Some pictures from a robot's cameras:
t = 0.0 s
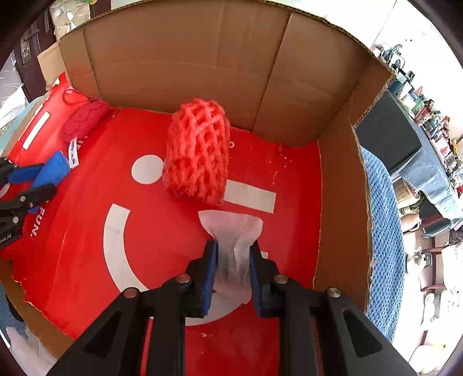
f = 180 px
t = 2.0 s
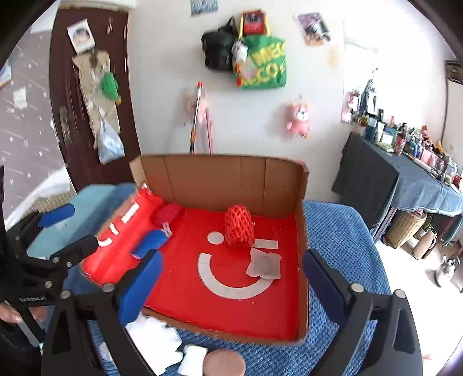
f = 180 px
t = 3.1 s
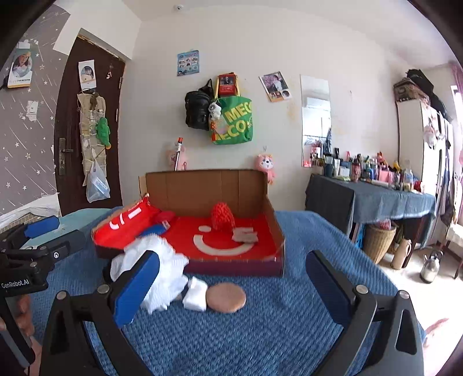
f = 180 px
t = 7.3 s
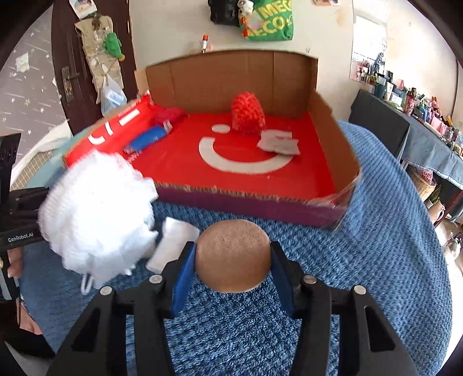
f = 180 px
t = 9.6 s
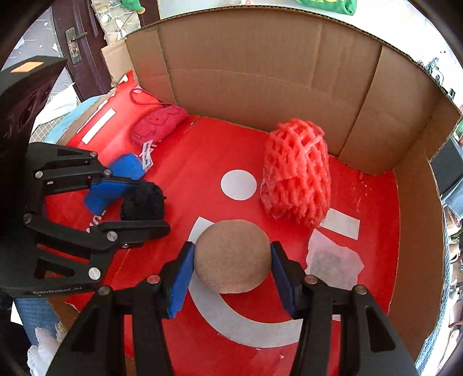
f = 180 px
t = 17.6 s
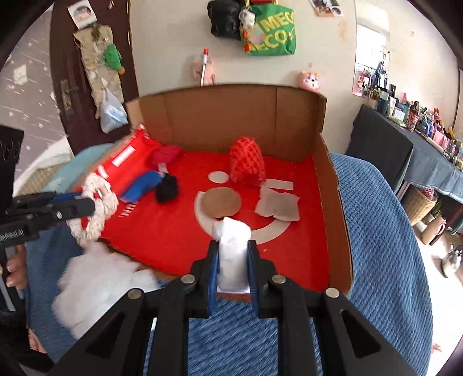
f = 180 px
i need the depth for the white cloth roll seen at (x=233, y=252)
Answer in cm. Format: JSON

{"value_cm": 10.7}

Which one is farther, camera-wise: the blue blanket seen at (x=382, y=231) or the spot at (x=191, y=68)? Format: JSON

{"value": "spot at (x=191, y=68)"}

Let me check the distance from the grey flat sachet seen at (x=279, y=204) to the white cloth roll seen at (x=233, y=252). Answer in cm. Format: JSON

{"value_cm": 13.9}

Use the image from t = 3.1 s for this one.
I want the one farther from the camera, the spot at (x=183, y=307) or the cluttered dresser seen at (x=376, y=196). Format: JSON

{"value": "cluttered dresser seen at (x=376, y=196)"}

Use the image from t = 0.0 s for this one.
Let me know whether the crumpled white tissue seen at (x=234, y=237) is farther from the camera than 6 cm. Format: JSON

{"value": true}

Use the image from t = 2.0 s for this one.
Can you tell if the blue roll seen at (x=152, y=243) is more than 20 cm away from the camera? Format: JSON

{"value": true}

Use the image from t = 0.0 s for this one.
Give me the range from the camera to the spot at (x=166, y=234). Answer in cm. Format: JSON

{"value_cm": 12.9}

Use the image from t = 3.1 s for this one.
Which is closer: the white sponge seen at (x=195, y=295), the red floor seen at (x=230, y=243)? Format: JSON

{"value": "white sponge"}

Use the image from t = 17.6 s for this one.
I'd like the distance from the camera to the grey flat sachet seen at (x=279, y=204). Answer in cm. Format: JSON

{"value_cm": 22.9}

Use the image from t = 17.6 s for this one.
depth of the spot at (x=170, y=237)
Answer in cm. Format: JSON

{"value_cm": 20.4}

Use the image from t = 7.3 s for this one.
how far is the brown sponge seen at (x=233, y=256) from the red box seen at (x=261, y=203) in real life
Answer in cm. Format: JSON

{"value_cm": 4.2}

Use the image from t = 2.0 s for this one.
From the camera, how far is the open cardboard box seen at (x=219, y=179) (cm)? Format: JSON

{"value_cm": 35.4}

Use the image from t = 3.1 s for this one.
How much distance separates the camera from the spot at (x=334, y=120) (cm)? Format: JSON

{"value_cm": 131.7}

